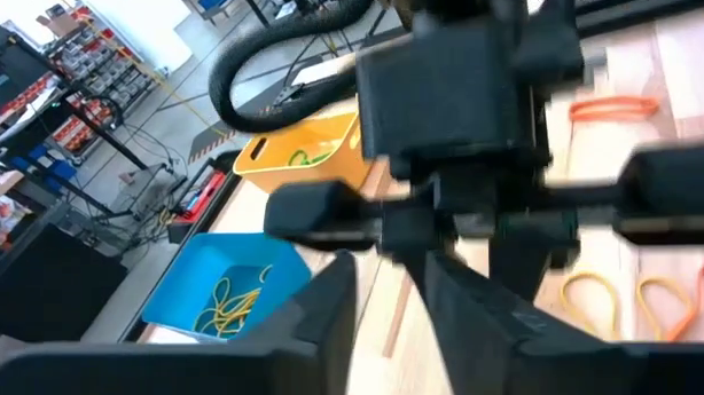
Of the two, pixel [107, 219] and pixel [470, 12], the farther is pixel [107, 219].
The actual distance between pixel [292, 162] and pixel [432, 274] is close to 0.558 meters.
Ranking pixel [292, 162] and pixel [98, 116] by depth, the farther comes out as pixel [98, 116].
